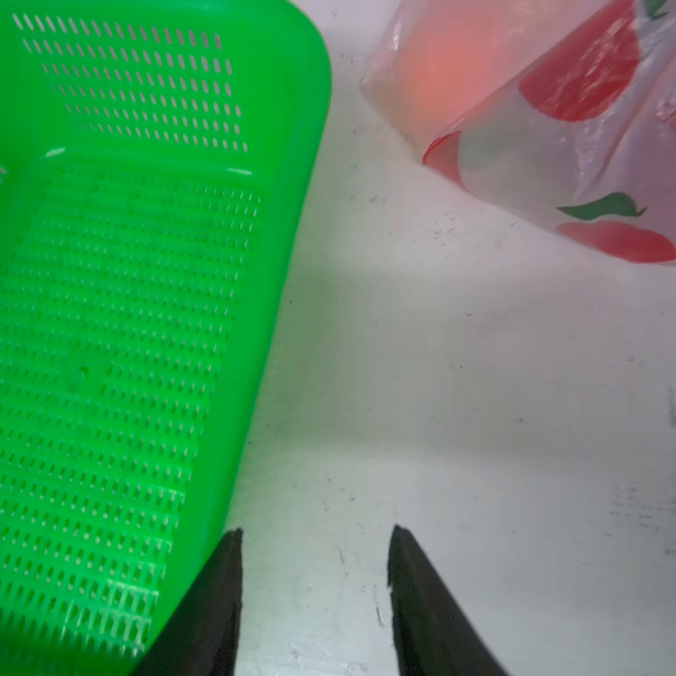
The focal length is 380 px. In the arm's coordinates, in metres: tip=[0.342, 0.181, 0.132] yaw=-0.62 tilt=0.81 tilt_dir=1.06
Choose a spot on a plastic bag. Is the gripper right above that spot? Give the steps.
Plastic bag: at (656, 125)
Spot straight below the gripper: (338, 507)
Offset right in the picture: about 0.144 m
Offset up in the picture: about 0.148 m
Picture right, in the arm's axes = (cos(yaw), sin(yaw)) = (cos(-0.62), sin(-0.62)) = (0.814, -0.581)
Picture up, in the arm's axes = (-sin(yaw), cos(yaw)) = (0.581, 0.814)
Move = offset right * picture right + offset up * picture up = 0.144 * (0.814, -0.581) + 0.148 * (0.581, 0.814) = (0.203, 0.037) m
Goal = tip + move = (0.342, 0.181) + (0.203, 0.037) = (0.545, 0.218) m
Distance to move = sqrt(0.203^2 + 0.037^2) = 0.206 m
Lined up (within 0.02 m)? 0.206 >= 0.02, so no
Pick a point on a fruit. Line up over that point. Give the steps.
Fruit: at (581, 76)
Spot straight below the gripper: (338, 507)
Offset right in the picture: about 0.119 m
Offset up in the picture: about 0.177 m
Picture right, in the arm's axes = (cos(yaw), sin(yaw)) = (cos(-0.62), sin(-0.62)) = (0.814, -0.581)
Picture up, in the arm's axes = (-sin(yaw), cos(yaw)) = (0.581, 0.814)
Move = offset right * picture right + offset up * picture up = 0.119 * (0.814, -0.581) + 0.177 * (0.581, 0.814) = (0.200, 0.075) m
Goal = tip + move = (0.342, 0.181) + (0.200, 0.075) = (0.542, 0.256) m
Distance to move = sqrt(0.200^2 + 0.075^2) = 0.214 m
Already lined up (within 0.02 m)? 0.214 >= 0.02, so no
